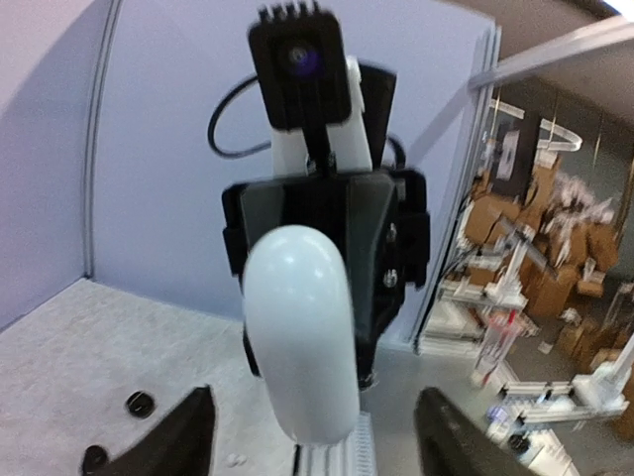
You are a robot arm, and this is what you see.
The surface at <346, 336> lies at roughly 7.2 centimeters from the camera.
The camera sees the surface at <416, 329> at a depth of 90.1 centimeters.
Between the surface at <467, 304> and the surface at <309, 291>, the one that lies farther from the camera is the surface at <467, 304>.
The actual distance between the surface at <416, 329> and the surface at <309, 291> is close to 92.0 centimeters.
Weighing the surface at <163, 435> against the surface at <529, 372> for camera distance, the nearer is the surface at <163, 435>.
In this image, the depth of the surface at <571, 100> is roughly 313.8 centimeters.
distance from the surface at <346, 336> to the surface at <529, 372> is roughly 284.8 centimeters
